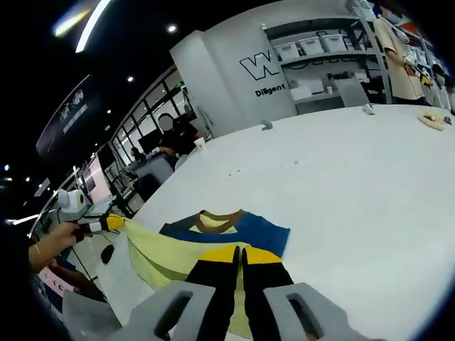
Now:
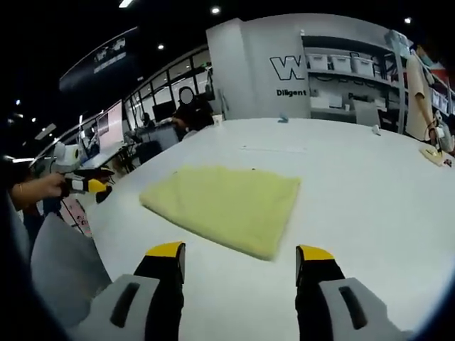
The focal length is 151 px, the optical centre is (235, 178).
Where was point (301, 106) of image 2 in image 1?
[283, 101]
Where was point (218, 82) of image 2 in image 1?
[195, 99]
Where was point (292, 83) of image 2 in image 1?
[268, 80]
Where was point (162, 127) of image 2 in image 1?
[153, 159]
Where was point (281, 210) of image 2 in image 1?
hidden
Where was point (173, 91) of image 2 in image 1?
[155, 119]
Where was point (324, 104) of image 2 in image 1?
[306, 93]
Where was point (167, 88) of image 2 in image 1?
[149, 116]
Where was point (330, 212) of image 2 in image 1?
[337, 253]
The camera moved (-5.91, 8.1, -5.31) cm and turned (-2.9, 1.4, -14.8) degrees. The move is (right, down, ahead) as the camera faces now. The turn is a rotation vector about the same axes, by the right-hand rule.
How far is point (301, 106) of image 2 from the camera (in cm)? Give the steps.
In image 1: (283, 101)
Lens distortion: too large to triangulate
Depth by eye ≈ 223.2 cm
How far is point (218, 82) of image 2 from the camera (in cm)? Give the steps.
In image 1: (195, 99)
Lens distortion: too large to triangulate
Depth by eye ≈ 234.2 cm
